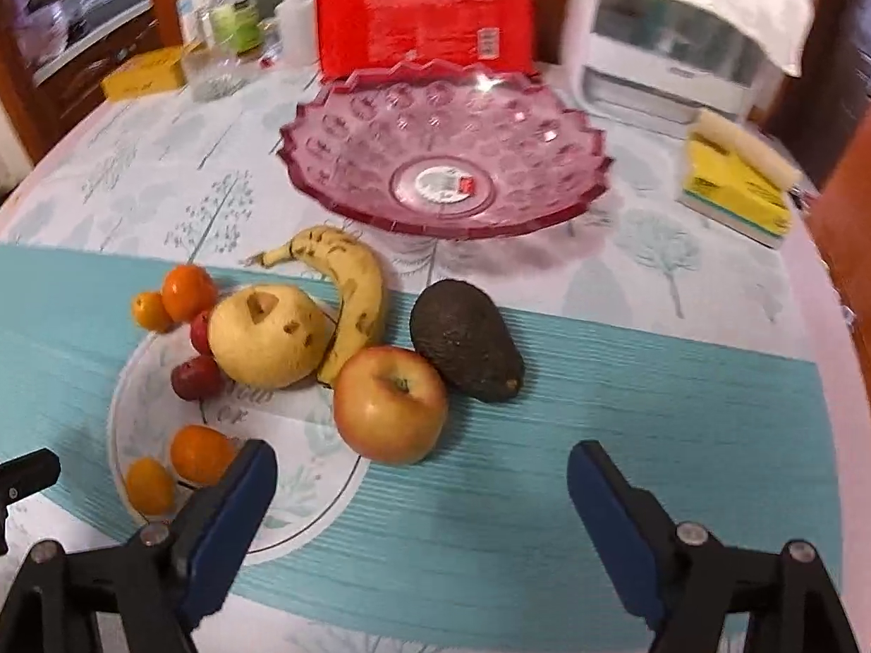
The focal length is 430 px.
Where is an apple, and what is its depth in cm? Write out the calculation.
Location: (391, 405)
Endpoints: (391, 345), (391, 465)
Apparent size = 465 - 345 = 120 px
Actual size ≈ 6.3 cm
Depth = focal length * actual size / apparent size = 430 * 6.3 / 120 = 22.6 cm
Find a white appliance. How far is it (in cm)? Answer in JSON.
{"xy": [668, 33], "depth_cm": 35.6}
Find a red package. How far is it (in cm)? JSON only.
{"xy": [421, 22], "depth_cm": 43.9}
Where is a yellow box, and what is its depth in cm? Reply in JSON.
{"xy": [149, 72], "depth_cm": 51.4}
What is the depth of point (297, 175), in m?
0.288
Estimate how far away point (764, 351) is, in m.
0.292
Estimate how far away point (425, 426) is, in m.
0.215
